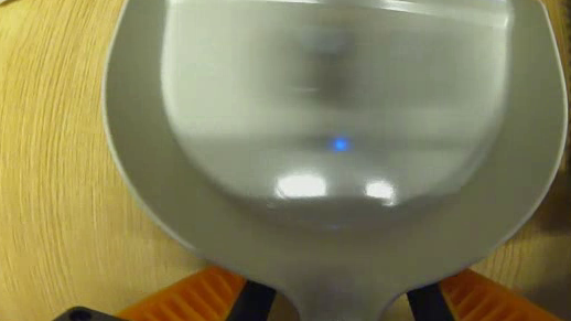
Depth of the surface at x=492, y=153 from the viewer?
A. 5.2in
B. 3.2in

A.

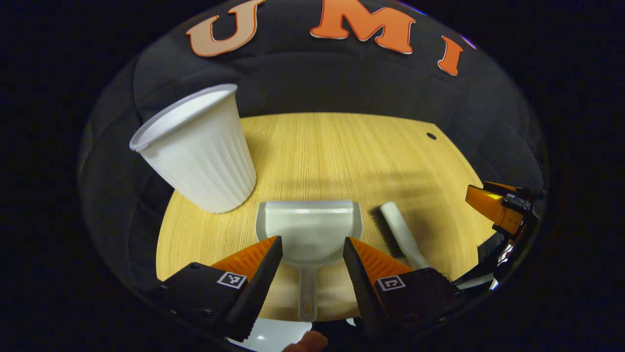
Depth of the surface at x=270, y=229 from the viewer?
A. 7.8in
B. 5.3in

A.

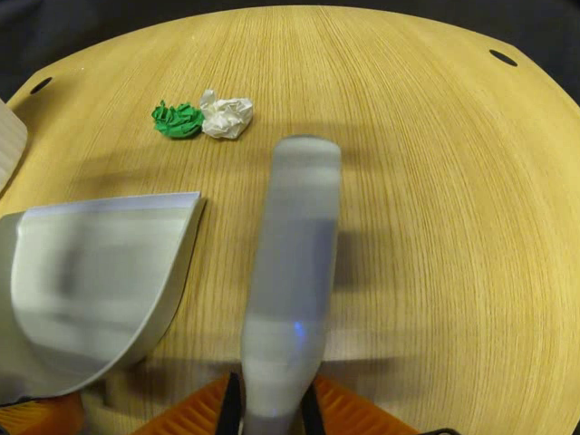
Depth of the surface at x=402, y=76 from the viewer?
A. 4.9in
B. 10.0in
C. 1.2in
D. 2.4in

B.

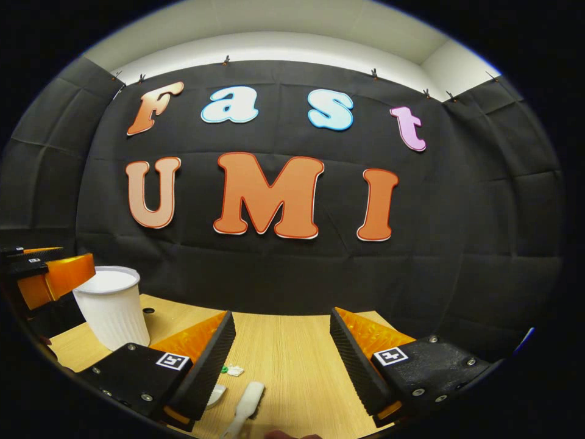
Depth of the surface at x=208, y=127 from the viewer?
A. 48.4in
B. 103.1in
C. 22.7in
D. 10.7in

C.

